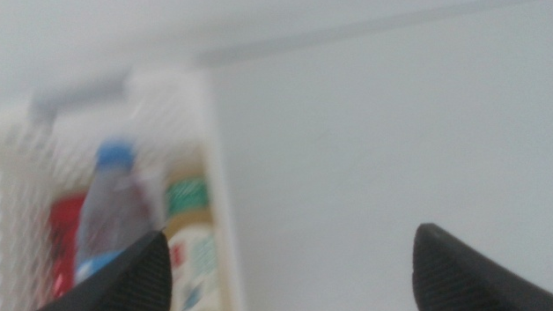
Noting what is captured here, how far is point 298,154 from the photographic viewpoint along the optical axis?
0.432m

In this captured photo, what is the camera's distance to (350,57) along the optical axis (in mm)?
470

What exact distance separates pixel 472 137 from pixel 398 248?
0.149 meters

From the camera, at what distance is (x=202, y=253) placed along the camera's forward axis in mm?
328

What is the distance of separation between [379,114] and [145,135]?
0.250 metres

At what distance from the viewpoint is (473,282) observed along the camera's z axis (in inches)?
3.36

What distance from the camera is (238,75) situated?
46.6cm

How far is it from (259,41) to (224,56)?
45 mm

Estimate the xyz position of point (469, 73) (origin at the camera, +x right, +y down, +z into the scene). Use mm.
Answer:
(222, -94, 461)

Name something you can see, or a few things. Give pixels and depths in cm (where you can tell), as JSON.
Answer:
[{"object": "slim red can", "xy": [65, 239], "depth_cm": 38.3}, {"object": "green neck label", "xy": [188, 196]}]

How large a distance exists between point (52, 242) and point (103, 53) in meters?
0.194

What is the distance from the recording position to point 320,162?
1.406ft

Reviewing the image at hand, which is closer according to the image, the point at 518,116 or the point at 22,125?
the point at 22,125

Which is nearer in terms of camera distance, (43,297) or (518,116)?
(43,297)

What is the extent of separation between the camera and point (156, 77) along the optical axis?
29.9cm

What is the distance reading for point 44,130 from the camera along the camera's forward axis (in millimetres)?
311

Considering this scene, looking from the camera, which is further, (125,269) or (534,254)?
(534,254)

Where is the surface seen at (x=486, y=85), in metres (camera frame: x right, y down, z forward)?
(0.239, -0.080, 0.456)
